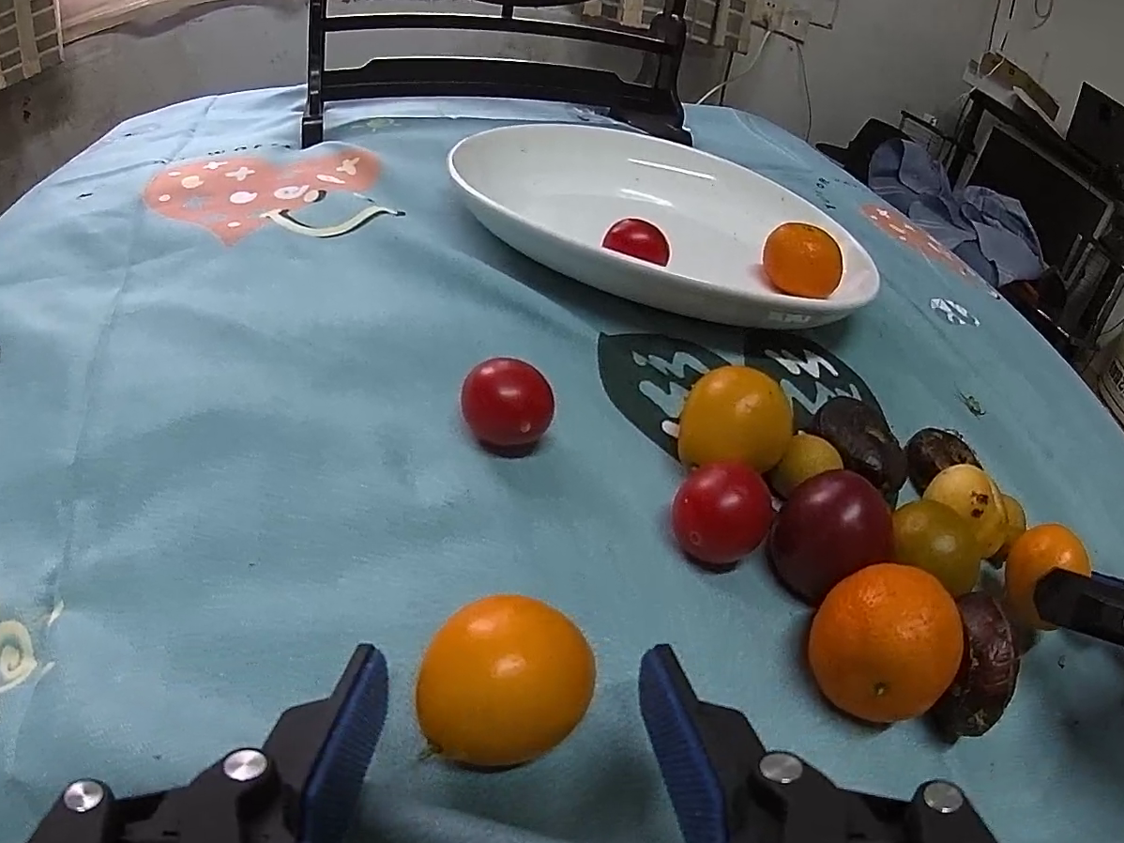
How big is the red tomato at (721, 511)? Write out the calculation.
True size ≈ 2.8 cm
Opposite edges: (714, 464), (729, 563)
Apparent size = sqrt((729 - 714)^2 + (563 - 464)^2) = 100 px
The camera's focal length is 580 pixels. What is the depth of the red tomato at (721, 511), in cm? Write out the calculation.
Depth = focal length * true size / apparent size = 580 * 2.8 / 100 = 16.2 cm
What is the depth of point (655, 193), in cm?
35.4
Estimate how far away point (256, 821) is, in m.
0.065
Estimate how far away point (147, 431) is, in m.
0.167
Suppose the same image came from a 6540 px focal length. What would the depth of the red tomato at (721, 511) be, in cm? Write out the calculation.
Depth = focal length * true size / apparent size = 6540 * 2.8 / 100 = 183.1 cm
